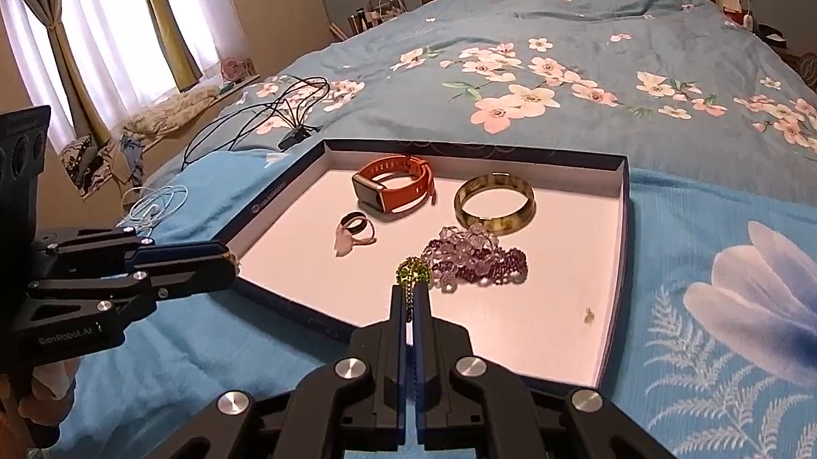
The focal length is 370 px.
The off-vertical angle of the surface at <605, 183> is 27°.
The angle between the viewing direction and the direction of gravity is 51°.
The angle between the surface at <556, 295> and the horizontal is 0°.
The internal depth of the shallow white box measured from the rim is 2.3 centimeters.
